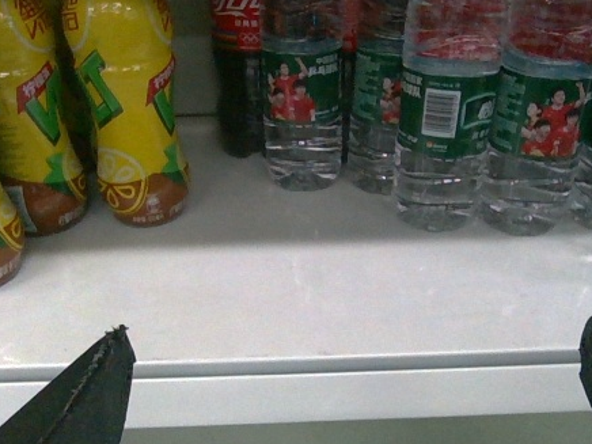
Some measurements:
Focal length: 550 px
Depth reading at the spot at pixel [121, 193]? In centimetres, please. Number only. 38.8
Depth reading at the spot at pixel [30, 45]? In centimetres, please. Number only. 33.8
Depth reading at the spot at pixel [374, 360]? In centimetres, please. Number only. 29.0
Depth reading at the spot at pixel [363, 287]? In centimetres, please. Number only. 34.3
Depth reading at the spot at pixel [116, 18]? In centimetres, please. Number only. 33.0
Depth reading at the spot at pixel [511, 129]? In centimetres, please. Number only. 35.8
